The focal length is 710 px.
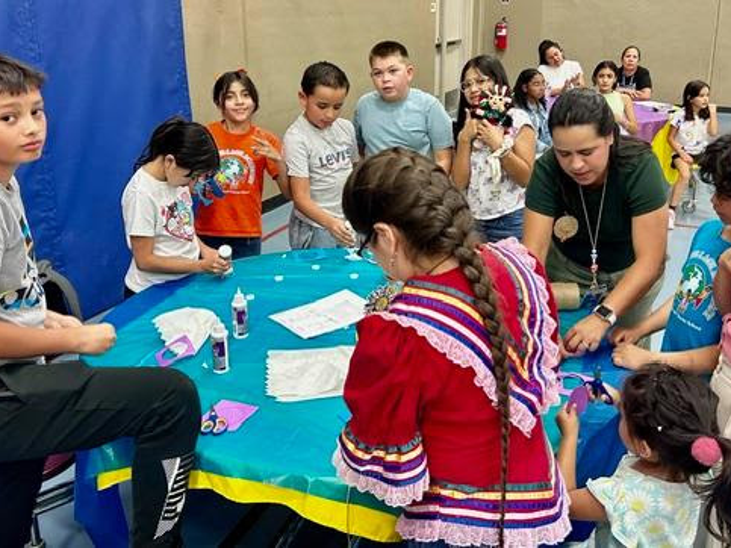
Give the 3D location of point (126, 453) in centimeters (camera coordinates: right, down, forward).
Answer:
(-62, 47, 186)

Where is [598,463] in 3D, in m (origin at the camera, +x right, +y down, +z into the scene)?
(0.64, 0.52, 1.92)

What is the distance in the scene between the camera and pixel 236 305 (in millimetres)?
2335

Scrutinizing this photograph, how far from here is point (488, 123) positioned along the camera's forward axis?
326cm

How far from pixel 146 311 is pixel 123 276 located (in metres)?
2.02

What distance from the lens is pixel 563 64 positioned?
8.22 meters

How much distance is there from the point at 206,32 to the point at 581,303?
3714 mm

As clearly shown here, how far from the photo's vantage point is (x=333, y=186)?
3503 millimetres

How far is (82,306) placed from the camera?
4124 mm

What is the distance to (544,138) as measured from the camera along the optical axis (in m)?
4.90

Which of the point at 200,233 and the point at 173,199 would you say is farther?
the point at 200,233

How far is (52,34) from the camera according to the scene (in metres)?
3.74

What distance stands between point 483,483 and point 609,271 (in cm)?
130

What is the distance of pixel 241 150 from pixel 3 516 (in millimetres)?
2075

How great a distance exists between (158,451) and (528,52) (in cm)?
1161

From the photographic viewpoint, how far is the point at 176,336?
2271 millimetres

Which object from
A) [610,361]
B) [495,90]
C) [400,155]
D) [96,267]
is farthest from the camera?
[96,267]

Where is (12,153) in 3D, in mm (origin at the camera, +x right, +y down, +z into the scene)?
(-822, -280, 1670)

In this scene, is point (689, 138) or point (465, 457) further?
point (689, 138)

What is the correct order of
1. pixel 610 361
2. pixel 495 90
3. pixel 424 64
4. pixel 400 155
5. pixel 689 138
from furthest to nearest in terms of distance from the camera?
pixel 424 64
pixel 689 138
pixel 495 90
pixel 610 361
pixel 400 155

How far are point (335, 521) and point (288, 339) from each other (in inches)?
31.6

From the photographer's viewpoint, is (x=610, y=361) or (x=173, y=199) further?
(x=173, y=199)

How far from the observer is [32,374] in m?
1.69
